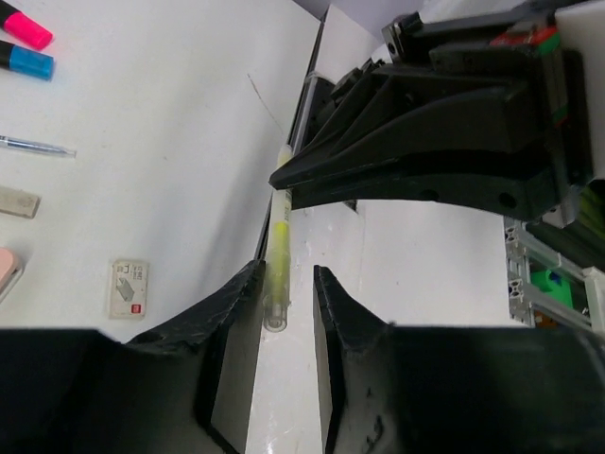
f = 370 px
Q: Tell me the distance between the point at x=262, y=102 and the point at x=174, y=132. Use cm. Return JSON.
A: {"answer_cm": 14.7}
Q: The point at x=258, y=117 vs the point at x=174, y=132: is the first one nearer the camera? Return JSON.
A: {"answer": false}
Q: From where the camera stands, is the point at x=226, y=35 or the point at x=537, y=177 closer? Return JSON.
A: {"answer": "point at x=537, y=177"}
Q: Distance of the point at x=380, y=103 relative to the point at x=226, y=35 in cm? Return JSON.
A: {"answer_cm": 44.7}
Q: Can you tell how far the point at x=380, y=103 is from the camera in cm? Return JSON.
A: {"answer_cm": 17.5}
